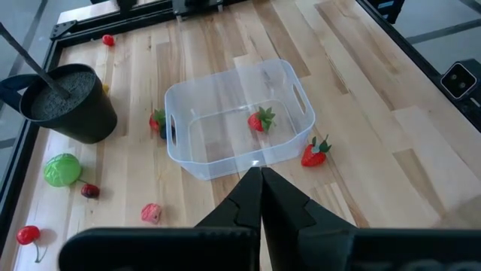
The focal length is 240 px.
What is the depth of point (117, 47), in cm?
57.7
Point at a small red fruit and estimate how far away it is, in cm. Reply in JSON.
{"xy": [107, 38], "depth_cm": 56.9}
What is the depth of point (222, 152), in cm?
38.7
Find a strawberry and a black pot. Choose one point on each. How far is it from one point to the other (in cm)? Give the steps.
Strawberry: pixel (314, 153), depth ≈ 34.8 cm
Black pot: pixel (87, 123), depth ≈ 38.5 cm
Offset across the image ≈ 35.2 cm
Depth offset = 38.5 − 34.8 = 3.7 cm
Distance = √(offset across the image² + depth offset²) = √(35.2² + 3.7²) = 35.4 cm
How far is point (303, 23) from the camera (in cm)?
53.3
